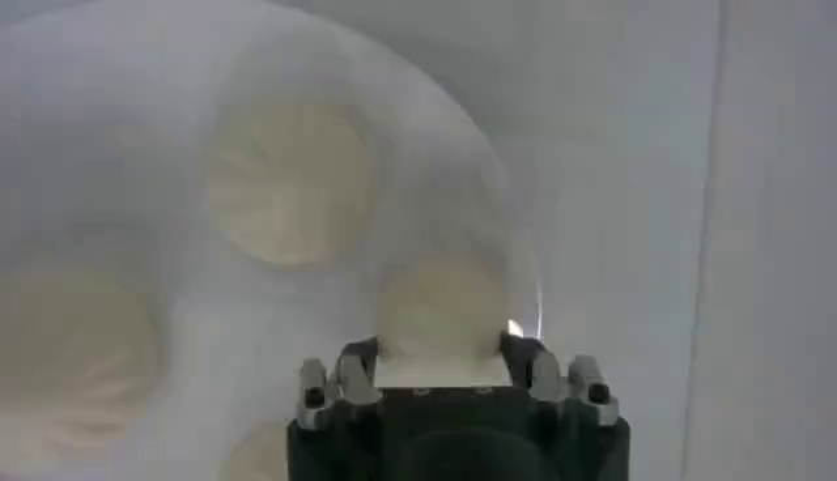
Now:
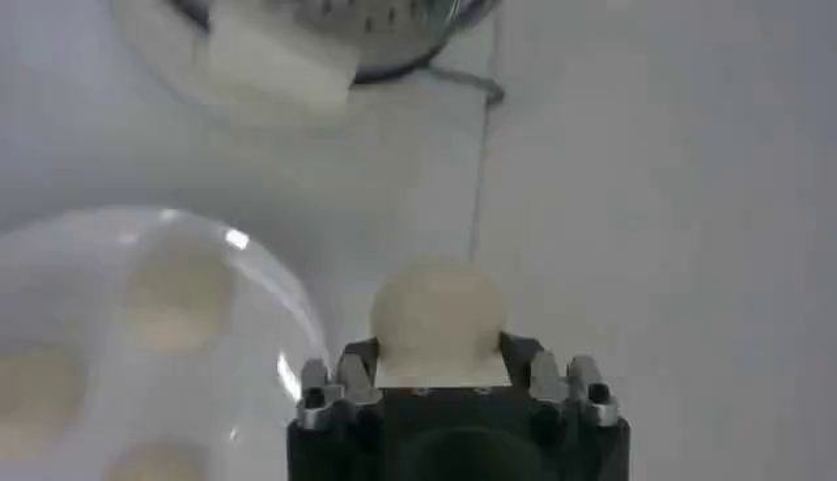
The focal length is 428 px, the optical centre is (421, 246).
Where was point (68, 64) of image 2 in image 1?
out of view
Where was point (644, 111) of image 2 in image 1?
out of view
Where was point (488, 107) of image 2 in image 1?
out of view
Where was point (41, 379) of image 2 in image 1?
[80, 367]
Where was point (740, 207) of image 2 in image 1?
out of view
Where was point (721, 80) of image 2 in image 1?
out of view
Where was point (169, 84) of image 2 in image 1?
out of view
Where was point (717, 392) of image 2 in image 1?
out of view
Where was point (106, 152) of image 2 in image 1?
out of view
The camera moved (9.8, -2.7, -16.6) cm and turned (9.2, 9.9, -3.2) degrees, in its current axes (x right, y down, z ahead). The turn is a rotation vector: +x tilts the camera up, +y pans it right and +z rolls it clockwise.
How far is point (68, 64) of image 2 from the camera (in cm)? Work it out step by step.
In image 1: out of view, so can't triangulate
Depth ≈ 33.6 cm
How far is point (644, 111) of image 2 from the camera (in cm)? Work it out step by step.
In image 1: out of view, so can't triangulate
Depth ≈ 69.0 cm
